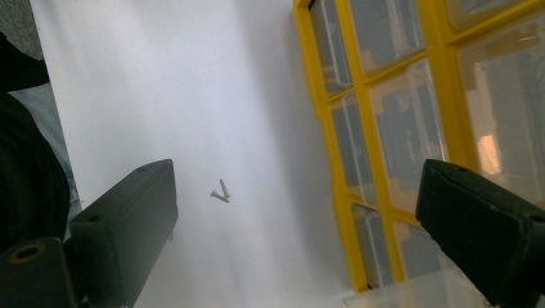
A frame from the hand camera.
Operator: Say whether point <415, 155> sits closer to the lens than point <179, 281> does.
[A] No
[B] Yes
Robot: B
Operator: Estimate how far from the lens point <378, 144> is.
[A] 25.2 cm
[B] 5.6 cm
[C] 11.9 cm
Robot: A
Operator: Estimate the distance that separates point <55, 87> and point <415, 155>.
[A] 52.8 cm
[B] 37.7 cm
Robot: B
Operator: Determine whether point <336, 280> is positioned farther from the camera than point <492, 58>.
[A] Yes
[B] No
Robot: A
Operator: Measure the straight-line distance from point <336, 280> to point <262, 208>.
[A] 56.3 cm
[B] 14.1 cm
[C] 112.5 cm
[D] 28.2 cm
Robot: B
